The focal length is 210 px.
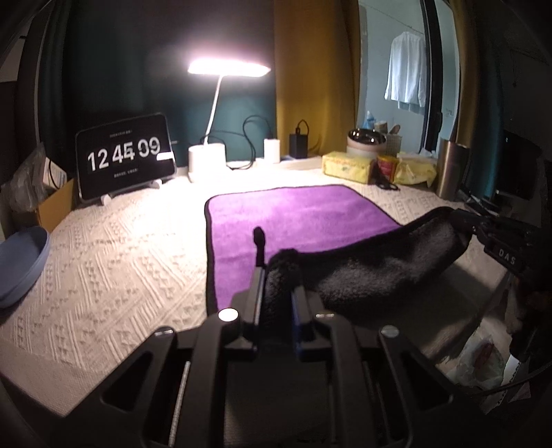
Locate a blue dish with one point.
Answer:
(21, 265)

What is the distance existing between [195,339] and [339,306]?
0.300 feet

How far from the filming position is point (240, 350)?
0.212ft

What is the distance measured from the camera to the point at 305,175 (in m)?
0.51

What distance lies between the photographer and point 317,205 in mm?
358

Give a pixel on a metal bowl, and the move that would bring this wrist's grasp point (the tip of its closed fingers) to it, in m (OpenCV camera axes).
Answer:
[366,138], offset (0.279, -0.290, 0.429)

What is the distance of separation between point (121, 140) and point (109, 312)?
41.6cm

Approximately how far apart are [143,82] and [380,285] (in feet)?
2.04

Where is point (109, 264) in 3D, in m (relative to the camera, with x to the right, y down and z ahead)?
(-0.212, 0.053, 0.208)

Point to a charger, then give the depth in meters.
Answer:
[298, 145], 0.539 meters

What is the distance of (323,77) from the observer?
48.1cm

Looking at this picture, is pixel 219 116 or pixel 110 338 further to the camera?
pixel 219 116

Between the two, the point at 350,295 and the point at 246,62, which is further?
the point at 246,62

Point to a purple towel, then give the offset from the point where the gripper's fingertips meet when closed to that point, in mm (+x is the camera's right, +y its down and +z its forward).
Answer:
[297, 217], offset (35, -43, 189)

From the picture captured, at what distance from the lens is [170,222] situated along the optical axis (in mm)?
304

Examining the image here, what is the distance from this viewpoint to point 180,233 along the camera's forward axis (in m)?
0.28

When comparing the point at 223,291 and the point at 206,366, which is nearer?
the point at 206,366

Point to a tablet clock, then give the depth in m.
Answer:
(126,155), 0.389 m

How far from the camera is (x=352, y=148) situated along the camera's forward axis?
0.54m

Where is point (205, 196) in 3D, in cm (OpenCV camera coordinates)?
(-13.1, -5.1, 39.0)

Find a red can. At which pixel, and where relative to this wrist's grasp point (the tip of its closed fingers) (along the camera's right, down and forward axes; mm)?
(386,167), offset (296, -180, 354)

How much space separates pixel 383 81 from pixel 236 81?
2.27 metres

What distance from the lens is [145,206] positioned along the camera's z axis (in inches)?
13.65
